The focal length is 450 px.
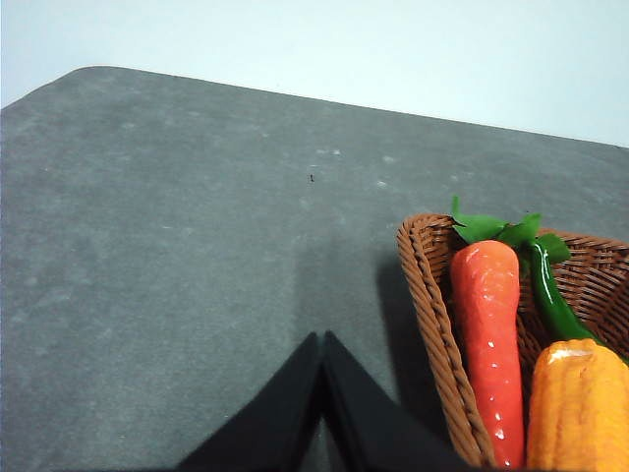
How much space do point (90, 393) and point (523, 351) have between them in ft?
0.841

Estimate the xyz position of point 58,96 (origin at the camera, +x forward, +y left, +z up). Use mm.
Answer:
(549, 329, 169)

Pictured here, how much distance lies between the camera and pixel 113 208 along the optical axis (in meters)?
0.369

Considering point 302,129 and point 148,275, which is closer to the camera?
point 148,275

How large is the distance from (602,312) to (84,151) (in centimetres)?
47.5

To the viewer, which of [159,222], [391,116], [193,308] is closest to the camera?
[193,308]

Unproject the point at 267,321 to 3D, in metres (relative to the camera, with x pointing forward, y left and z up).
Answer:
(0.294, 0.039, -0.057)

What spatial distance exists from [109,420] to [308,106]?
55.2 cm

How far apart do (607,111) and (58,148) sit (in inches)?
31.21

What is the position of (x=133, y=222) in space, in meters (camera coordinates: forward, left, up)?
(0.358, 0.155, 0.010)

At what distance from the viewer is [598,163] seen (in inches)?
26.87

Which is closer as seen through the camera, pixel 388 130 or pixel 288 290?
pixel 288 290

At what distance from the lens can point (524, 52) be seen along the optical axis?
682 millimetres

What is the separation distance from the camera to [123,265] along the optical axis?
31.5cm

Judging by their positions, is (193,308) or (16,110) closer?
(193,308)

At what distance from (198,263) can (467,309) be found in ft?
0.631

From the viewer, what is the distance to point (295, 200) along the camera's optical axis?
1.424 ft

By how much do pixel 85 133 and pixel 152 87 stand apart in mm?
192

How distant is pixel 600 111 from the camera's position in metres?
0.738

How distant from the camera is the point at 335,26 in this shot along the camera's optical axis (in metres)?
0.655

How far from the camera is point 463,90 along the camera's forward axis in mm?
714

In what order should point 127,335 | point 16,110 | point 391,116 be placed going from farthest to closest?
point 391,116 > point 16,110 > point 127,335

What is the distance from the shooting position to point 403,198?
0.475 metres
